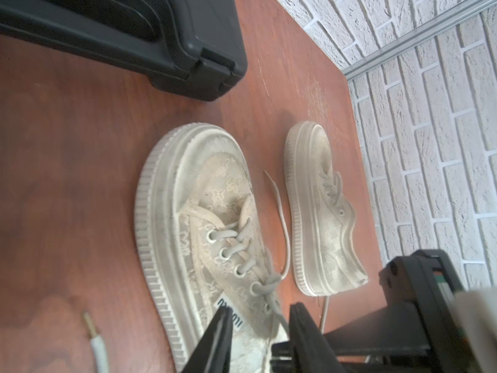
Is the gripper more to the left than the black plastic case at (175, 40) is? (Y/N)
Answer:
N
How far forward along the approach axis does the shoe at (328, 271) sit relative to the gripper's fingertips (millimetres)?
Answer:
135 mm
What's the distance from my viewpoint to the black plastic case (millimetres)?
Answer:
149 mm
